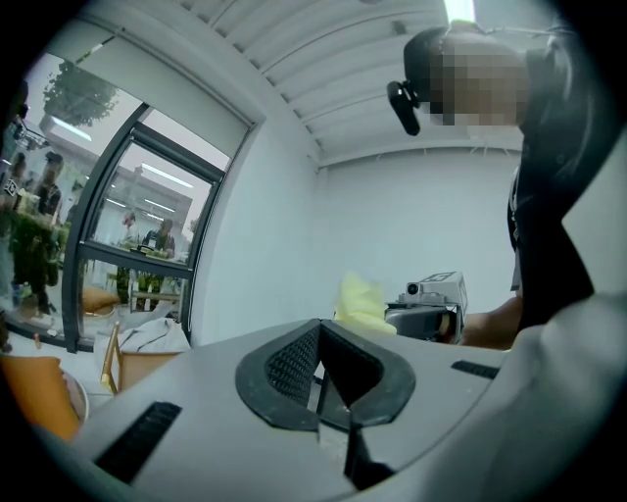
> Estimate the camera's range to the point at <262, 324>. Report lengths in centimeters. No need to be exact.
That's 113 centimeters.
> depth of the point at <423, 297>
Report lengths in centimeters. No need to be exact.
The camera is 20 centimeters from the point at <423, 297>.
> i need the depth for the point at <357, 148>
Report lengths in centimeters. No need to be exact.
Around 157 centimeters.
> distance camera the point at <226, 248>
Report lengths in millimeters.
889 millimeters, roughly.
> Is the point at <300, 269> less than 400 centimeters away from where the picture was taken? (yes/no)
yes
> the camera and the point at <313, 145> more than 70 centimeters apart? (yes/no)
yes
